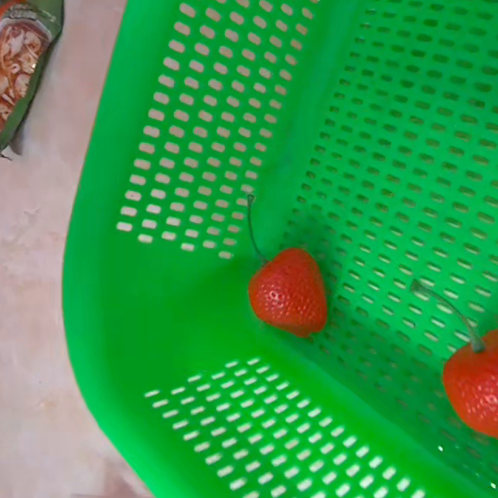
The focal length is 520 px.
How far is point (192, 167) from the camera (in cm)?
25.2
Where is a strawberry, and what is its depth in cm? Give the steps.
Location: (289, 300)
Edge pixels: (250, 304), (324, 286)
Size in the image = √((324 - 250)² + (304 - 286)²) = 76 px
True size ≈ 3.7 cm
Depth = focal length · true size / size in the image = 520 · 3.7 / 76 = 25.3 cm
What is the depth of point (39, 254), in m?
0.453
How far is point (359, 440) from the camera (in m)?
0.232
